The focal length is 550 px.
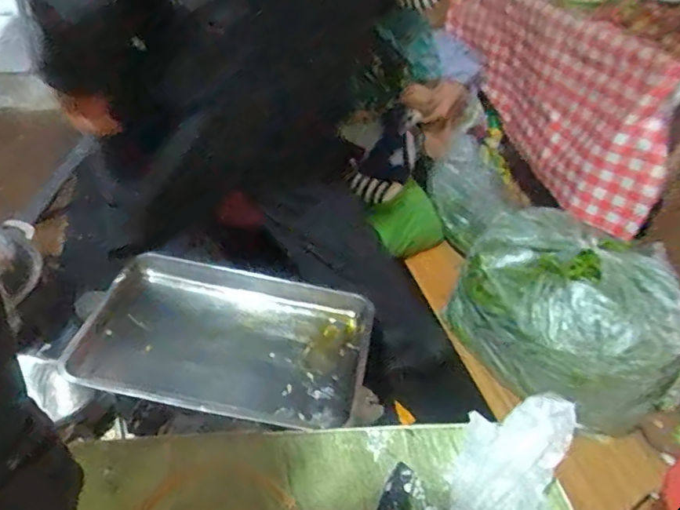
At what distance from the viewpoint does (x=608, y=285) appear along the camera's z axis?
1.309 meters

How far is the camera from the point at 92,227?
121.1 centimetres

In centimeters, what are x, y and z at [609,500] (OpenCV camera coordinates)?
(59.6, 54.5, 125.8)

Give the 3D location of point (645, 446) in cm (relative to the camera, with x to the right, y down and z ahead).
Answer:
(79.5, 50.0, 148.9)

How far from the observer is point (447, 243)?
5.841ft

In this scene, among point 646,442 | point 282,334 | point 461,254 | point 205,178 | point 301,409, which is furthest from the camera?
point 461,254

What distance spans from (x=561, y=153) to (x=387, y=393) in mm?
775

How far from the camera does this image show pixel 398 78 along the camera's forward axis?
5.027ft

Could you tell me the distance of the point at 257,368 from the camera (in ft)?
3.346

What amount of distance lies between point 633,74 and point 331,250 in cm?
90.7

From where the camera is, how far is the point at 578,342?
126.5 centimetres

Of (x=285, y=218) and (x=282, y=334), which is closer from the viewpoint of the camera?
(x=282, y=334)

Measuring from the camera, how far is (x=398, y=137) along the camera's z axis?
1.578 m

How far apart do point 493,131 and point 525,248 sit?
64.3 centimetres

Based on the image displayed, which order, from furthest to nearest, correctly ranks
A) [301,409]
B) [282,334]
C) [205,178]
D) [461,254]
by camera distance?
[461,254] > [205,178] > [282,334] > [301,409]

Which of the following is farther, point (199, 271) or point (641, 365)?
point (641, 365)

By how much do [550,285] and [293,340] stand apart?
0.615 metres

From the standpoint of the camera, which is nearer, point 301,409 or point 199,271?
point 301,409

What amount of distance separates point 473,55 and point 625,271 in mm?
743

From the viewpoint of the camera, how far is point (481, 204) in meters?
1.718

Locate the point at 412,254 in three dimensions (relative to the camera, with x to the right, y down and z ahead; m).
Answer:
(0.229, -0.001, 1.766)

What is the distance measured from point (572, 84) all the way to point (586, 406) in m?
0.850

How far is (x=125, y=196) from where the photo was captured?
1184mm
